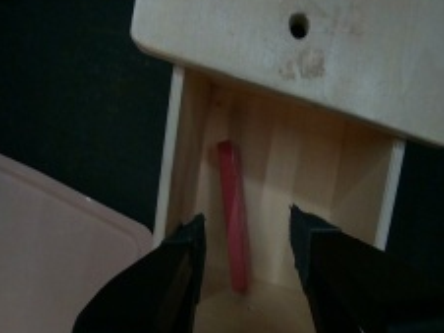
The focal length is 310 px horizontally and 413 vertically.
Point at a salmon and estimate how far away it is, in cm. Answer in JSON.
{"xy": [232, 206], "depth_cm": 22.3}
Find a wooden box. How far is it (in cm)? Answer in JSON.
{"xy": [319, 18], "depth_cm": 12.9}
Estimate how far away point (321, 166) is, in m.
0.229
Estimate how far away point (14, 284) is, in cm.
25.2
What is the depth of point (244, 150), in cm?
23.4
